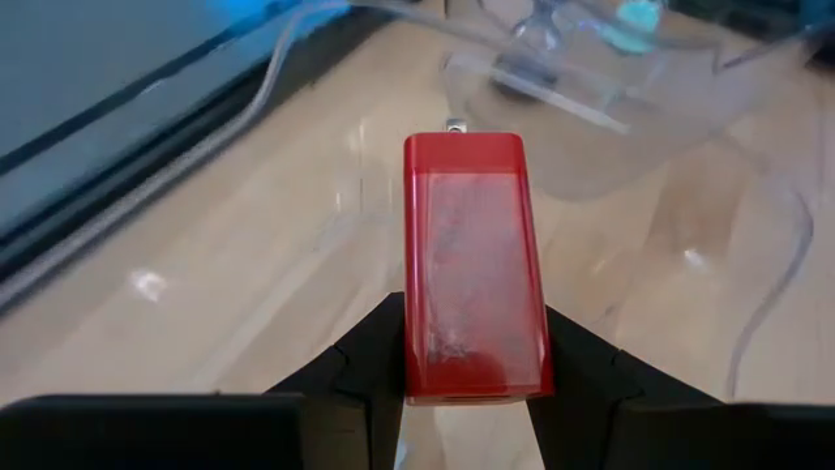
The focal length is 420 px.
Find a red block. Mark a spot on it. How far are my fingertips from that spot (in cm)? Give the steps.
Where the fingertips would meet: pixel (460, 313), depth ~ 11.0 cm
Red block: pixel (470, 263), depth ~ 8.1 cm
Forward = object depth - fingertip depth = 8.1 - 11.0 = -2.9 cm
Right of the fingertips ~ -0.1 cm
Down from the fingertips ~ -1.5 cm
Total distance = sqrt(forward**2 + right**2 + down**2) = sqrt((-2.9)**2 + (-0.1)**2 + (-1.5)**2) = 3.3 cm
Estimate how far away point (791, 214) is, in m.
0.264
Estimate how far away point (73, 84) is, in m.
0.268
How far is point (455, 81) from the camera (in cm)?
31.0
